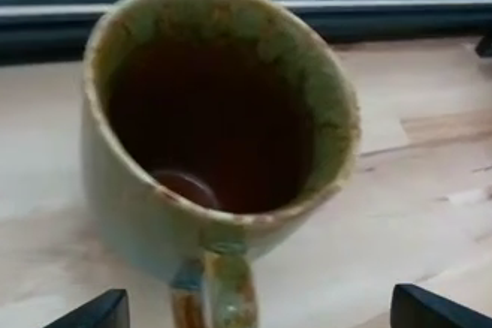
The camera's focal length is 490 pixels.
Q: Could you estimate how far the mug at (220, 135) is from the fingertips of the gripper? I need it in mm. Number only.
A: 145
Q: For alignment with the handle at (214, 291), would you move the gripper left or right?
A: left
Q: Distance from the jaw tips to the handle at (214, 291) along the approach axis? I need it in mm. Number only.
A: 37
